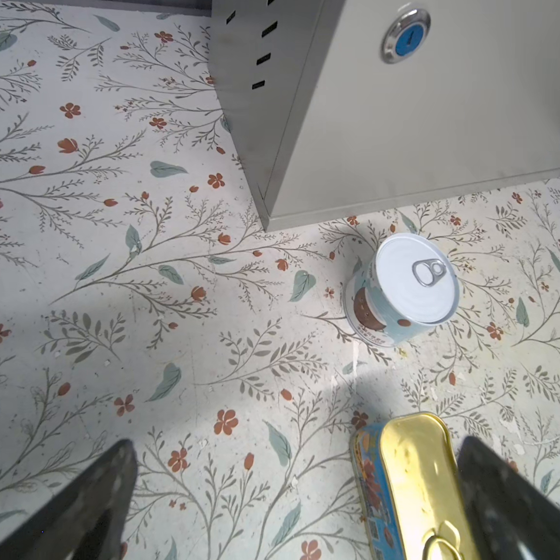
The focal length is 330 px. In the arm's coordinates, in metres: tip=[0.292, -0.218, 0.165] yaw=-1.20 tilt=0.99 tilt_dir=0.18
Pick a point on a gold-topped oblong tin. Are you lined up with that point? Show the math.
Gold-topped oblong tin: at (402, 450)
Where the gripper would land if it went straight down: (231, 461)
Gap right in the image ≈ 0.104 m
Gap up in the image ≈ 0.005 m
Image right, in the arm's axes = (cos(yaw), sin(yaw)) = (cos(-1.20), sin(-1.20)) = (0.362, -0.932)
Image up, in the arm's axes = (-sin(yaw), cos(yaw)) = (0.932, 0.362)
Move = gap right · image right + gap up · image up = 0.104 · (0.362, -0.932) + 0.005 · (0.932, 0.362) = (0.042, -0.095) m
New position = tip + move = (0.292, -0.218) + (0.042, -0.095) = (0.334, -0.313) m
Length of the move = √(0.042² + (-0.095)²) = 0.104 m
Lined up (within 0.02 m)? 0.104 ≥ 0.02, so no
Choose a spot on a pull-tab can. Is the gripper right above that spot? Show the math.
Pull-tab can: at (402, 289)
Where the gripper would land if it went straight down: (231, 461)
Gap right in the image ≈ 0.113 m
Gap up in the image ≈ 0.105 m
Image right, in the arm's axes = (cos(yaw), sin(yaw)) = (cos(-1.20), sin(-1.20)) = (0.362, -0.932)
Image up, in the arm's axes = (-sin(yaw), cos(yaw)) = (0.932, 0.362)
Move = gap right · image right + gap up · image up = 0.113 · (0.362, -0.932) + 0.105 · (0.932, 0.362) = (0.139, -0.067) m
New position = tip + move = (0.292, -0.218) + (0.139, -0.067) = (0.431, -0.285) m
Length of the move = √(0.139² + (-0.067)²) = 0.154 m
Lined up (within 0.02 m)? 0.154 ≥ 0.02, so no
